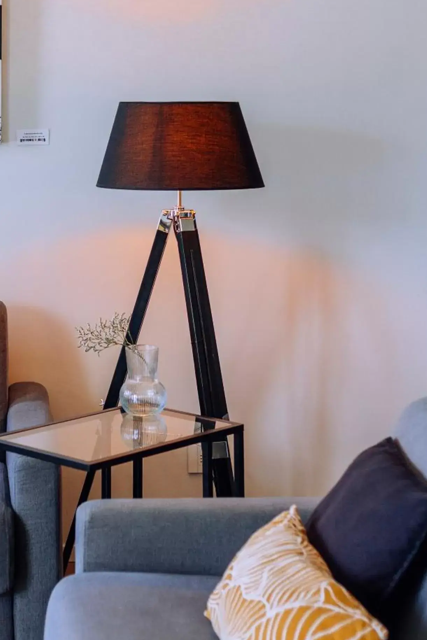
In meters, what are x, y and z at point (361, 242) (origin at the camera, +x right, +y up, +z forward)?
(0.47, 0.25, 3.21)

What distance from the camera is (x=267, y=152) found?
3.15m

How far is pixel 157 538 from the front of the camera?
80.7 inches

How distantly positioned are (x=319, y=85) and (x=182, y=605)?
71.6 inches

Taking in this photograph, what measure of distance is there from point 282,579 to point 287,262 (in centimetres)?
168

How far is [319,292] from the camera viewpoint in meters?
3.22

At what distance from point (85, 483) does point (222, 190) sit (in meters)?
0.89

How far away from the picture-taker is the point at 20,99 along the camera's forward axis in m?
3.06

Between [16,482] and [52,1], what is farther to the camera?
[52,1]

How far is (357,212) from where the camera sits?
319 cm

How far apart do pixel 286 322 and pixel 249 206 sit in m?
0.39

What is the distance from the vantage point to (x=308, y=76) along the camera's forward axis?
3124 mm

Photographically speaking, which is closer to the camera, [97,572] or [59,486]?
[97,572]

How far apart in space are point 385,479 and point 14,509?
3.42 ft

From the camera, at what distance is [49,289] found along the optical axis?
10.3 feet

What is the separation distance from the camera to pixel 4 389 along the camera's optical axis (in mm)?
2921

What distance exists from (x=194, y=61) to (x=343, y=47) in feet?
1.54

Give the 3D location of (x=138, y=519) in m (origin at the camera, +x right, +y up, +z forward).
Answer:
(-0.15, -0.41, 2.05)

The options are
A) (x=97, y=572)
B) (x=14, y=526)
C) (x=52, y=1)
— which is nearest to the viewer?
(x=97, y=572)

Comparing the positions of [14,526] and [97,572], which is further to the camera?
[14,526]

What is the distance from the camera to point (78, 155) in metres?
3.09

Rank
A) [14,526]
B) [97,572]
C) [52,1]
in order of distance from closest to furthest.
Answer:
[97,572]
[14,526]
[52,1]

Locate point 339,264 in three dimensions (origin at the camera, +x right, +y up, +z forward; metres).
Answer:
(0.40, 0.18, 3.21)
